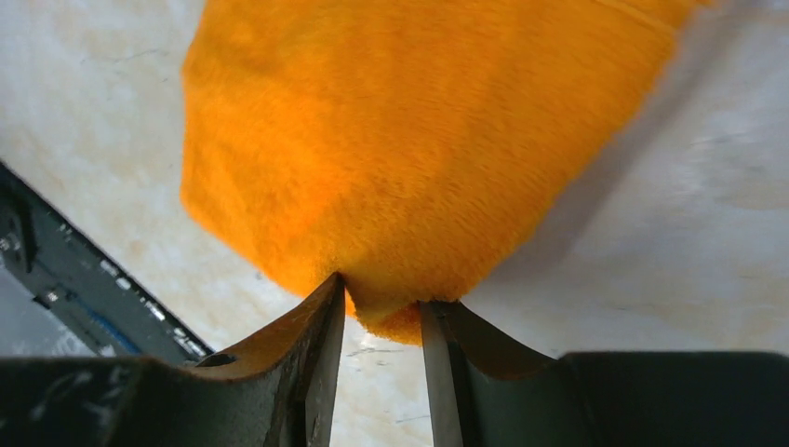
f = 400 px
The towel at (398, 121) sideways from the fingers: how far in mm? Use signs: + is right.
5
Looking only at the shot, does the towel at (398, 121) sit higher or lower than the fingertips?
higher
